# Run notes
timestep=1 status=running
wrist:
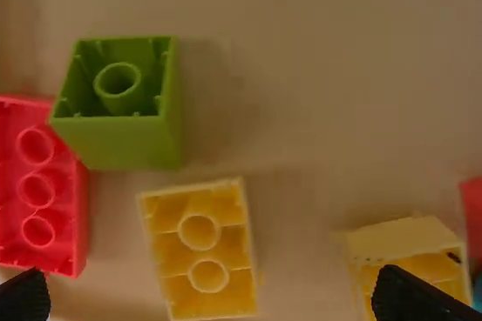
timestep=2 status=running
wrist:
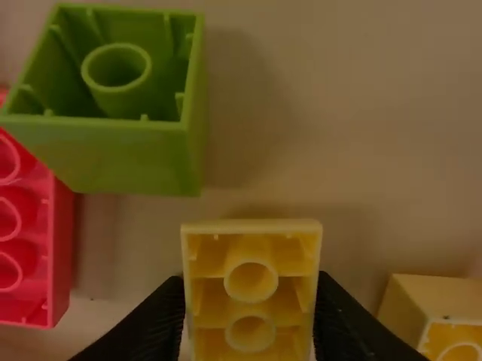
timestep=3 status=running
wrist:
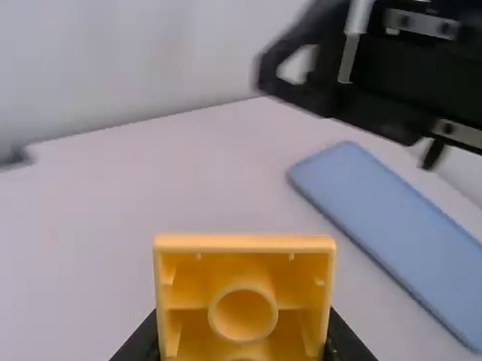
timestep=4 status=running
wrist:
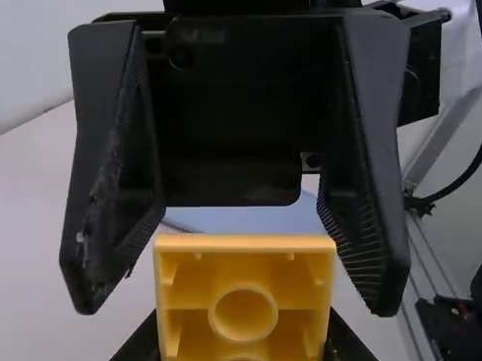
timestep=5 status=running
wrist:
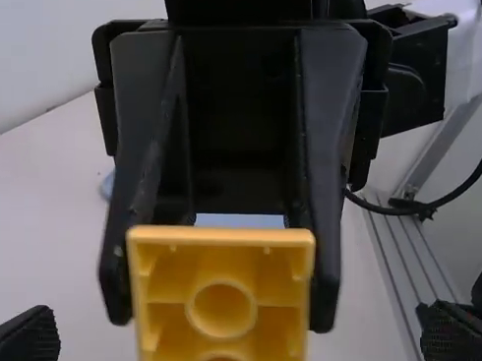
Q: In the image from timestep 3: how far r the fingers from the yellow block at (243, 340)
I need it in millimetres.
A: ~18 millimetres
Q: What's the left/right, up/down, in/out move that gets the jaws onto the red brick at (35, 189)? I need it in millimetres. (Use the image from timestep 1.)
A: 66 millimetres to the left, 8 millimetres up, 39 millimetres forward
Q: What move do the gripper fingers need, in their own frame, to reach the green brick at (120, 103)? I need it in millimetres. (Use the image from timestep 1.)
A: 27 millimetres to the left, 45 millimetres up, 26 millimetres forward
